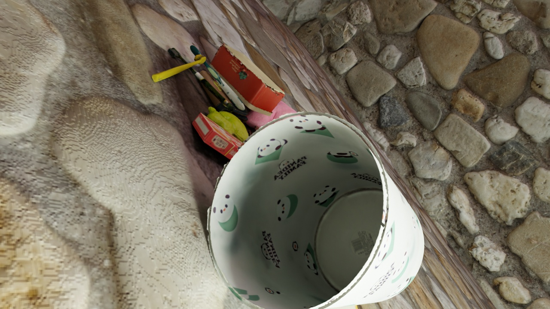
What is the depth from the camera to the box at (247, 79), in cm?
84.3
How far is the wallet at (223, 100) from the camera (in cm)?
82.3
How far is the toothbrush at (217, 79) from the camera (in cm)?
81.2
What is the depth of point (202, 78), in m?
0.77
